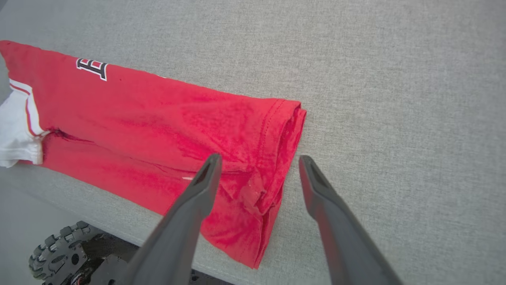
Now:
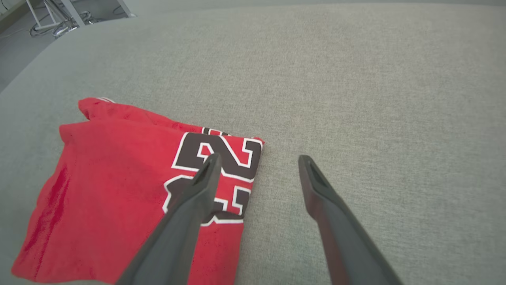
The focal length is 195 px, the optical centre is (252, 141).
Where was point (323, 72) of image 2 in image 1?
out of view
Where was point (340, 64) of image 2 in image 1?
out of view
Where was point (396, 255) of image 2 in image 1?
[298, 162]
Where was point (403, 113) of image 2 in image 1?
[334, 30]
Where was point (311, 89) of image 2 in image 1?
[246, 10]
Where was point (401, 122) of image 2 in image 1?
[330, 39]
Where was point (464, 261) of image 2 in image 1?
[360, 168]
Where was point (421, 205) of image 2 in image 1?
[329, 119]
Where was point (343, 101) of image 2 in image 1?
[276, 20]
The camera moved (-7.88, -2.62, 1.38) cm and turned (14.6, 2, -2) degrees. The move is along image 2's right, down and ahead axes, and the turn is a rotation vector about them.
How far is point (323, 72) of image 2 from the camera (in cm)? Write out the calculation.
Match in image 1: out of view, so can't triangulate
Depth ≈ 23.7 cm
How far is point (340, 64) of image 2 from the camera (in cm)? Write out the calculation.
Match in image 1: out of view, so can't triangulate
Depth ≈ 23.9 cm
